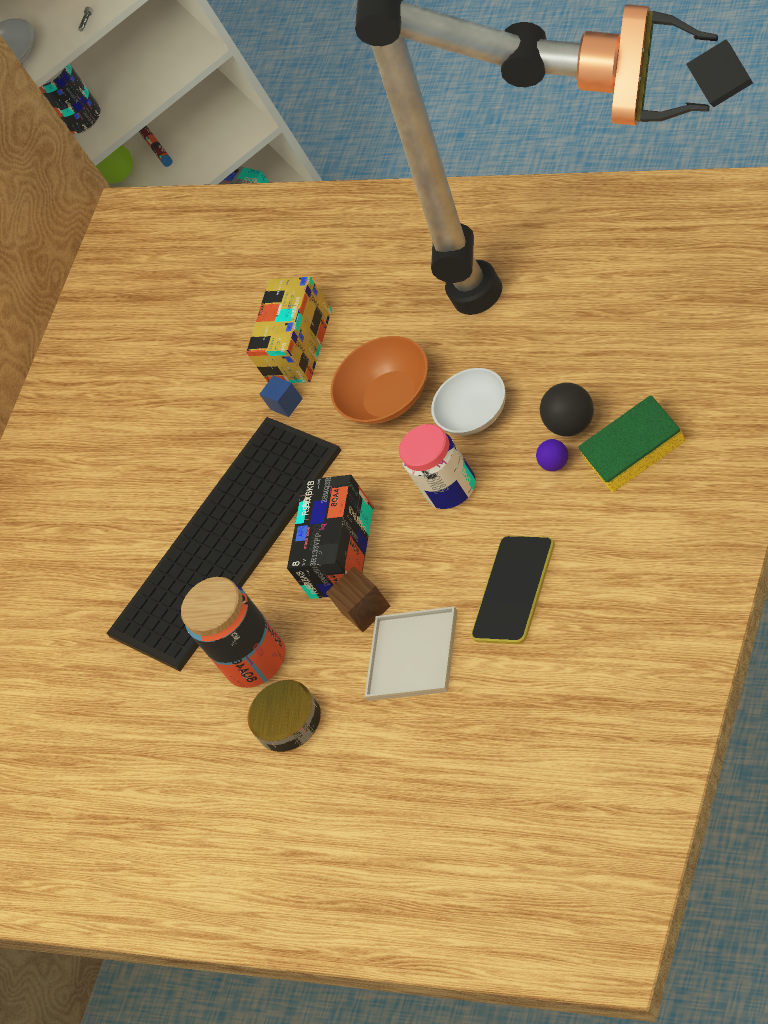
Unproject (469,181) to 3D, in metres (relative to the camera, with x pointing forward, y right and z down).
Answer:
(4.061, 0.115, -0.444)

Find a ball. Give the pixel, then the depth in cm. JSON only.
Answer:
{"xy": [566, 409], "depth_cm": 369.1}

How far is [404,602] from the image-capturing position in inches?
145.63

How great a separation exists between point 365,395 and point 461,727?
0.549m

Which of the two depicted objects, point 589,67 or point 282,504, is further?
point 282,504

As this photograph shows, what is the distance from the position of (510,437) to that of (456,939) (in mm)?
694

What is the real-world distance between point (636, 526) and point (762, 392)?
22.8cm

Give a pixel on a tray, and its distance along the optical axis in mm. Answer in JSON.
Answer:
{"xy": [411, 654], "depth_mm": 3645}

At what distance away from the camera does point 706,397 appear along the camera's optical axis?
12.109 ft

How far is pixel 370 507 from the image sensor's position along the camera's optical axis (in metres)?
3.795

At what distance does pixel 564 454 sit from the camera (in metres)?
3.696

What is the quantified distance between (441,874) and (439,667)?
11.05 inches

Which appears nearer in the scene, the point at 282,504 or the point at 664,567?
the point at 664,567

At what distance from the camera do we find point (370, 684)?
3.643 meters

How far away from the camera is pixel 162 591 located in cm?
384.4

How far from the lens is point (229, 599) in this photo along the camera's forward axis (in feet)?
11.906

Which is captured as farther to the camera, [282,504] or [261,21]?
[261,21]

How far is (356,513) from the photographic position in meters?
3.754

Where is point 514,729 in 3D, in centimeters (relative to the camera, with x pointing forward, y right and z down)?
(352.7, 15.2, 25.4)
